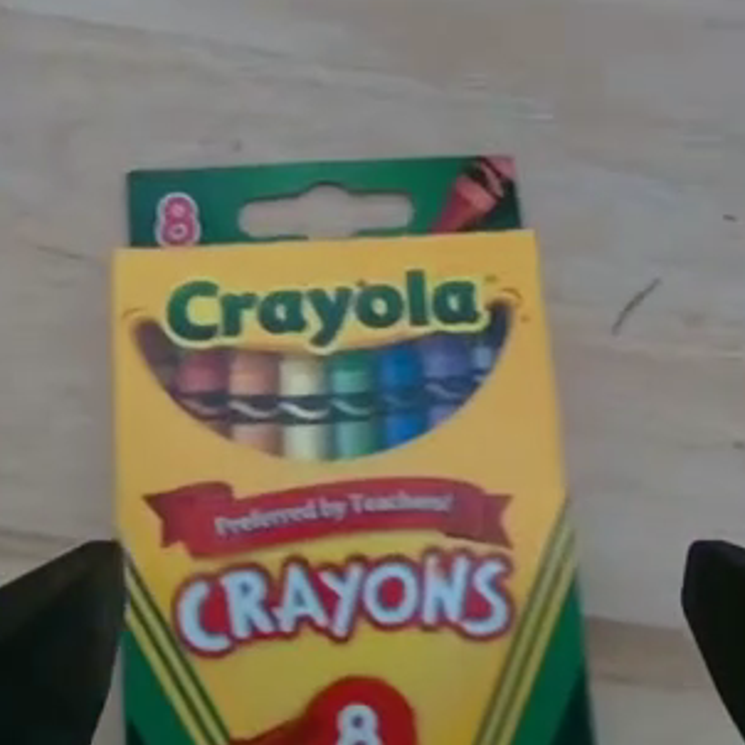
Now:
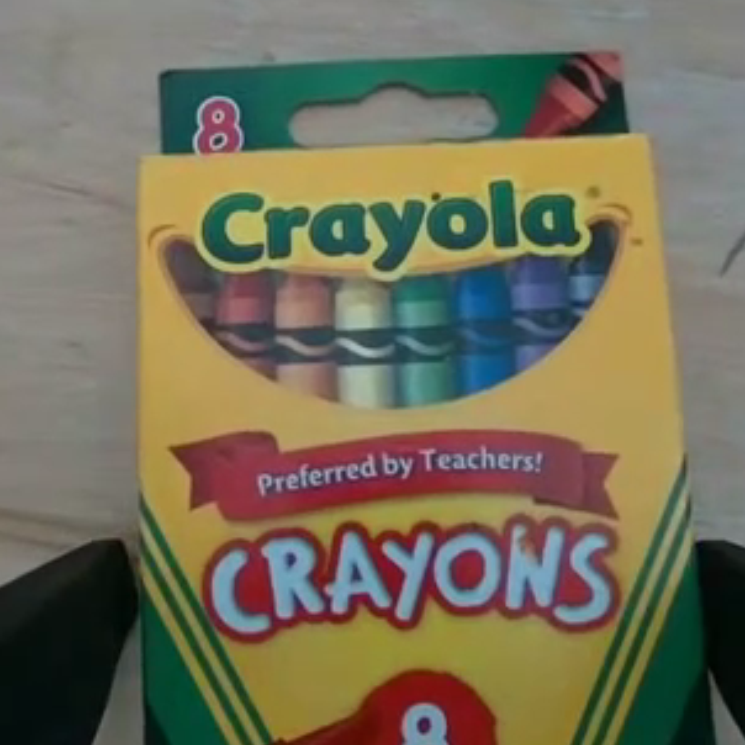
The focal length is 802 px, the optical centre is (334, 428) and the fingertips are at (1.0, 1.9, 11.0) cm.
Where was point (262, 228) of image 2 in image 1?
[217, 310]
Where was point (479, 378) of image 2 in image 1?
[398, 434]
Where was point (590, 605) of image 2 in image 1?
[491, 619]
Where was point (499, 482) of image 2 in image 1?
[415, 520]
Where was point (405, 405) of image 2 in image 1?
[337, 458]
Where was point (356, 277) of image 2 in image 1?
[296, 351]
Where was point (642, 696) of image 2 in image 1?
[535, 692]
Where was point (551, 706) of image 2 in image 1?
[460, 703]
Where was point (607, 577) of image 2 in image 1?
[504, 596]
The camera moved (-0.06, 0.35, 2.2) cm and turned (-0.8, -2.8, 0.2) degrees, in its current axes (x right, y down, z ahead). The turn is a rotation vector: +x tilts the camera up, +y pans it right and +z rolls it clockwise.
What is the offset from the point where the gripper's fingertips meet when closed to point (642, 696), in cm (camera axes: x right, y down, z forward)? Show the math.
In image 1: (535, 692)
Lens distortion: small
Corrected for the turn = (535, 692) rotated by (0.8, 2.8, -0.2) degrees = (577, 682)
Parallax in x = 577 - 642 = -65 px
Pixels from centre = 577 - 334 = 243 px
Depth = (focal length * move right - pixels from centre * move ahead) / parallax = (802 * (-0.06) - 243 * 2.2) / (-65) = (-48.12 - 534.6) / (-65) = -582.72 / (-65) = 9.0 cm
Right of the camera = (x - centre x) * depth / focal length = (642 - 334) * 9.0 / 802 = 3.5 cm
Down from the camera = (y - centre y) * depth / focal length = (696 - 428) * 9.0 / 802 = 3.0 cm
Offset = (right, down, depth) - fingertips = (3.5, 3.0, 9.0) - (1.0, 1.9, 11.0) = (2.5, 1.1, -2.0) cm
Between the fingers? maybe
